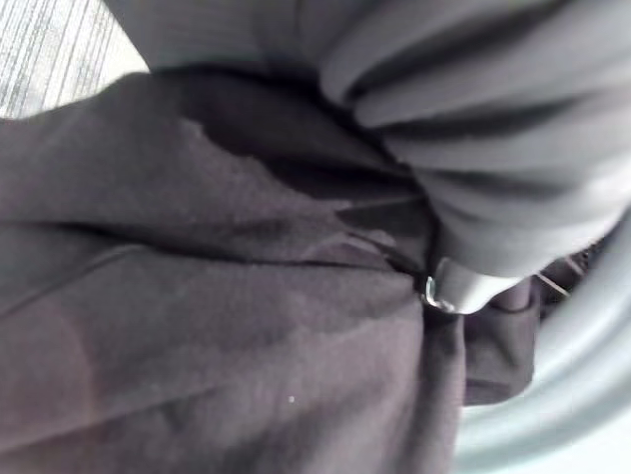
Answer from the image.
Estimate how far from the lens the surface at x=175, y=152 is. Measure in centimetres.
about 7.6 cm
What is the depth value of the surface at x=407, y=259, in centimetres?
about 9.4 cm
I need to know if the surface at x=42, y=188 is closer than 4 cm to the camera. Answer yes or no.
no
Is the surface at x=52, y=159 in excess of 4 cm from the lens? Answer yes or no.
yes
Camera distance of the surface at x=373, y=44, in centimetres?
about 5.4 cm
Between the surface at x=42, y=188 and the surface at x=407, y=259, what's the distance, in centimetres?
about 9.6 cm
